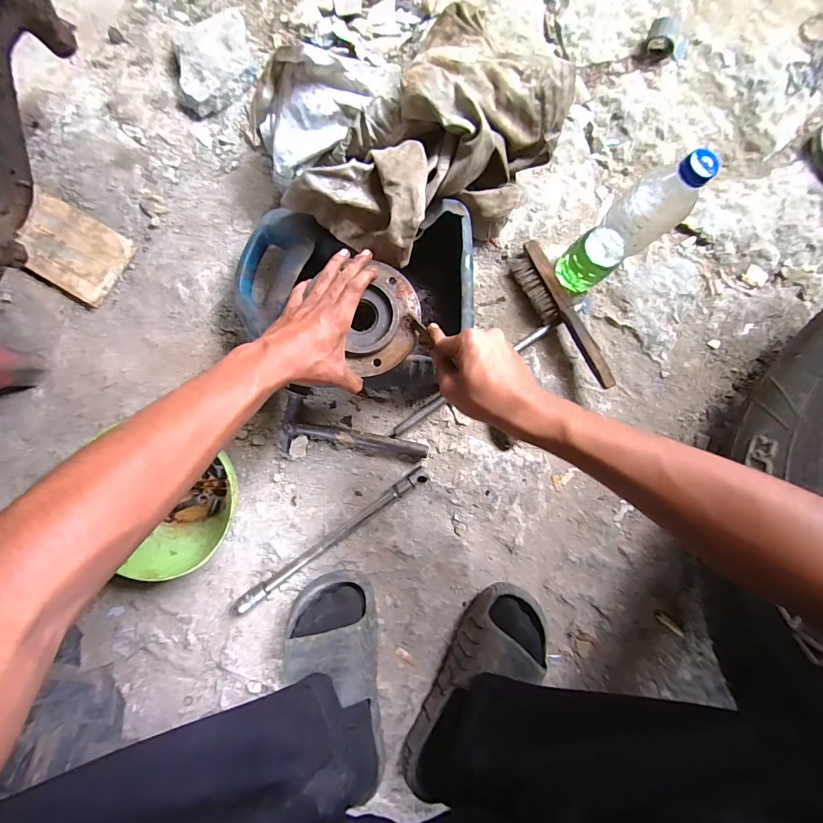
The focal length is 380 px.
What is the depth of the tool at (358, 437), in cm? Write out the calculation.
Opposite edges: (282, 435), (426, 447)
True span parallel to the image plane ≈ 20.3 cm
Apparent span = √((426 − 282)² + (447 − 435)²) = 144 px
Depth = focal length × true span / apparent span = 380 × 20.3 / 144 = 53.6 cm
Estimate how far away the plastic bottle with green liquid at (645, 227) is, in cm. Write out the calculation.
Opposite edges: (557, 279), (719, 158)
True span parallel to the image plane ≈ 25.0 cm
Apparent span = √((719 − 557)² + (279 − 158)²) = 202 px
Depth = focal length × true span / apparent span = 380 × 25.0 / 202 = 47.0 cm
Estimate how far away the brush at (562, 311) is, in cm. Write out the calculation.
Opposite edges: (521, 253), (608, 389)
True span parallel to the image plane ≈ 23.4 cm
Apparent span = √((608 − 521)² + (389 − 253)²) = 161 px
Depth = focal length × true span / apparent span = 380 × 23.4 / 161 = 55.2 cm
